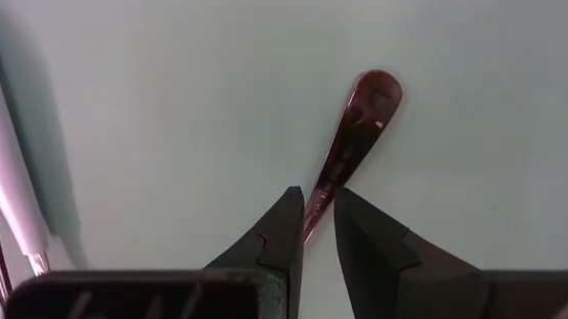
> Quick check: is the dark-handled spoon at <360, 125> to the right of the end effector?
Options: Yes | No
Yes
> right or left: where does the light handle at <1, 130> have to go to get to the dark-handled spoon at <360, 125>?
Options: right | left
right
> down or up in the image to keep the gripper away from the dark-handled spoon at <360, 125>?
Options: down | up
down
